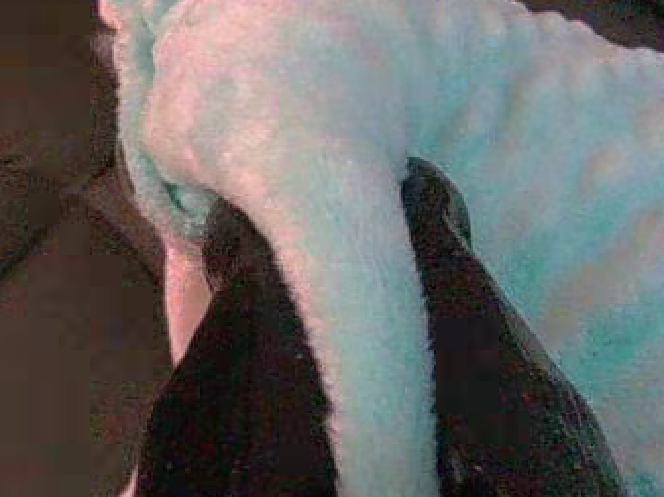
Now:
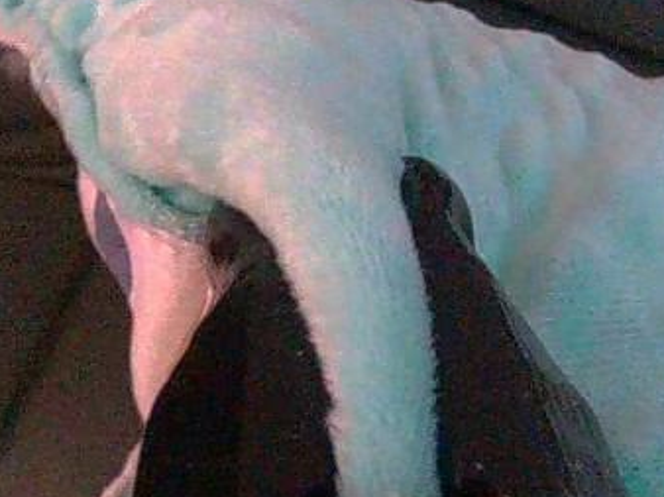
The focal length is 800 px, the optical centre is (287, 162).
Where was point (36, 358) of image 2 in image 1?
hidden
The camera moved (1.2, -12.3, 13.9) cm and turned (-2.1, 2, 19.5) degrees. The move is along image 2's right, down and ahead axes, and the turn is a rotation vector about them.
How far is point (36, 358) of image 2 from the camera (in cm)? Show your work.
Match in image 1: hidden, so can't triangulate
Estimated depth ≈ 49.0 cm
